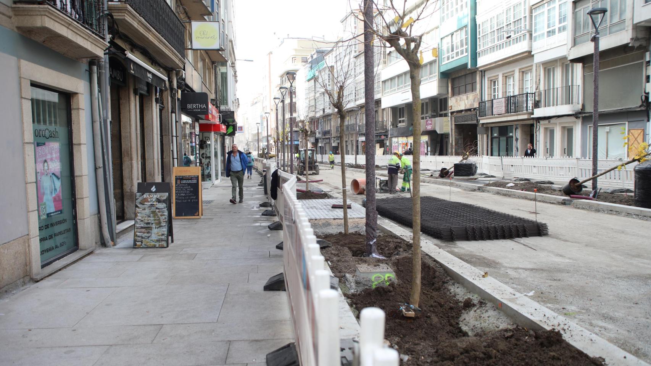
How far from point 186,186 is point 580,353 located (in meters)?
9.76

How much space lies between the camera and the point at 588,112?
25.8 meters

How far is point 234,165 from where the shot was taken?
590 inches

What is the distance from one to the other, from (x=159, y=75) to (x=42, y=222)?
245 inches

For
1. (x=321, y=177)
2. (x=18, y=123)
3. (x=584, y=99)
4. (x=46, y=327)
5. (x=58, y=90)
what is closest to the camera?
(x=46, y=327)

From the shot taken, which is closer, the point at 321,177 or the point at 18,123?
the point at 18,123

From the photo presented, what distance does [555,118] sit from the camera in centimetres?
2839

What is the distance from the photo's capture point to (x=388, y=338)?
4152mm

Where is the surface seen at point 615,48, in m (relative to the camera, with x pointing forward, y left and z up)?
(23.12, -13.80, 6.42)

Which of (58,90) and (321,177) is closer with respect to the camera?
(58,90)

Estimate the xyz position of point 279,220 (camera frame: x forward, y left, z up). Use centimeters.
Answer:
(1020, 96, -80)

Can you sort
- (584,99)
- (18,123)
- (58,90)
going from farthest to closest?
1. (584,99)
2. (58,90)
3. (18,123)

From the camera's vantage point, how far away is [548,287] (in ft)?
18.6

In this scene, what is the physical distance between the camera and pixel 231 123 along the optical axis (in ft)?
118

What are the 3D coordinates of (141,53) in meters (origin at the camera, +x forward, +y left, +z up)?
(11.84, 4.49, 3.16)

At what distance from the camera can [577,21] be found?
24641 mm

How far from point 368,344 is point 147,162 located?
12233 mm

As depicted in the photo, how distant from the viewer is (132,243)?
8469mm

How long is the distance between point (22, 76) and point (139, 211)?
115 inches

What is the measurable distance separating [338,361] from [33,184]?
18.0 ft

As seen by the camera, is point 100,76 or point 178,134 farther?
point 178,134

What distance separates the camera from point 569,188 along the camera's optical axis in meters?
15.0

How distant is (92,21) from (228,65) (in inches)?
1236
